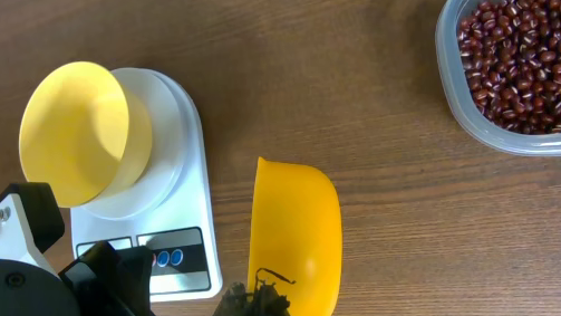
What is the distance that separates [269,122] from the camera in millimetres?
325

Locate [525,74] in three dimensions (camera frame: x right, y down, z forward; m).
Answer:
(0.151, -0.051, 0.234)

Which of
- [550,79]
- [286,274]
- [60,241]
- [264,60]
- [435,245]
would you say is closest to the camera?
[286,274]

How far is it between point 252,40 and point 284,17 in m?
0.036

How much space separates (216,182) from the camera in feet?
1.086

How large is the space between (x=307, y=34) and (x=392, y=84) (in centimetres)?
8.8

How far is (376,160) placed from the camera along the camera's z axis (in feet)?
0.966

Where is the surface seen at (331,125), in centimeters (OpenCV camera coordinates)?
(4.2, -2.7, 30.9)

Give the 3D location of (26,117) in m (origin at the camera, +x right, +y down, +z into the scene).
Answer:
(-0.221, -0.035, 0.298)

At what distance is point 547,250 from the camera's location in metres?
0.254

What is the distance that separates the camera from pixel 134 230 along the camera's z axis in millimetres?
323

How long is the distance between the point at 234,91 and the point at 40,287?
24.2 centimetres

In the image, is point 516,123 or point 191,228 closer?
point 516,123

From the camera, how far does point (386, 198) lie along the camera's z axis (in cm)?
28.8

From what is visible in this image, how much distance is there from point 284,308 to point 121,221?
0.294 m

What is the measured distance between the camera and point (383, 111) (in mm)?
299

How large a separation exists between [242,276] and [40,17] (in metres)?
0.404

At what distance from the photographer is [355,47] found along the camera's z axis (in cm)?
31.3

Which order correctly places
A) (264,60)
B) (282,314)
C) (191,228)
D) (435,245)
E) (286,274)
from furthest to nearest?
1. (264,60)
2. (191,228)
3. (435,245)
4. (286,274)
5. (282,314)

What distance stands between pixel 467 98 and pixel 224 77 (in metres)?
0.211

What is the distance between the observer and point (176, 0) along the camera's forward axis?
375 mm

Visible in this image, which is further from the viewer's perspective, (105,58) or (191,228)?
(105,58)
